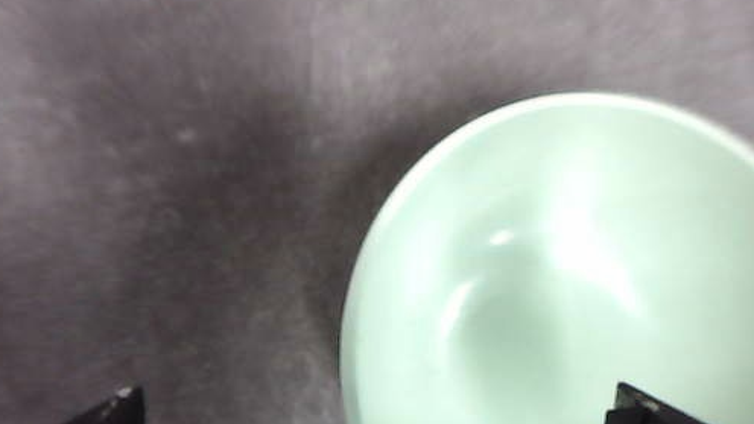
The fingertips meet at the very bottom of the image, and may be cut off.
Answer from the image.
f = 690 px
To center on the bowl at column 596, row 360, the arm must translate right.
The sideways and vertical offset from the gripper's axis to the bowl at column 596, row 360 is 0.068 meters right and 0.031 meters down.
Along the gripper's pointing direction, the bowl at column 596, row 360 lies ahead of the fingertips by 0.078 meters.
